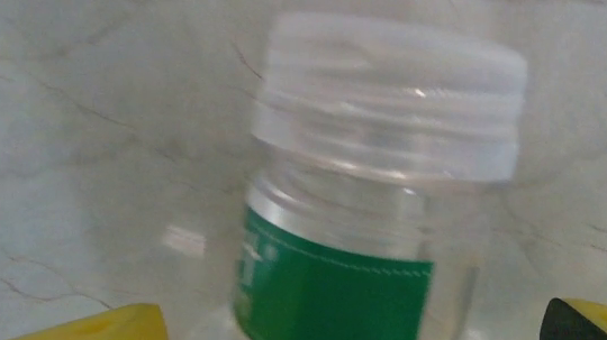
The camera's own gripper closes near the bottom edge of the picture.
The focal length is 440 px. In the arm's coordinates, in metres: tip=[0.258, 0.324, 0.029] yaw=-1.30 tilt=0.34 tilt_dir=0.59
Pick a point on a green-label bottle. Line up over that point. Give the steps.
Green-label bottle: at (331, 327)
Spot straight below the gripper: (359, 295)
Error right in the image ≈ 0.001 m
Error up in the image ≈ 0.017 m, ignoring height (the point only appears below the landing spot because of the viewpoint)
Image right, in the arm's axes = (cos(yaw), sin(yaw)) = (cos(-1.30), sin(-1.30)) = (0.267, -0.964)
Image up, in the arm's axes = (-sin(yaw), cos(yaw)) = (0.964, 0.267)
Move = error right × image right + error up × image up = 0.001 × (0.267, -0.964) + 0.017 × (0.964, 0.267) = (0.017, 0.004) m
Goal = tip + move = (0.258, 0.324) + (0.017, 0.004) = (0.275, 0.328) m
Length of the move = √(0.017² + 0.004²) = 0.017 m
Already lined up (within 0.02 m)? 0.017 < 0.02, so yes
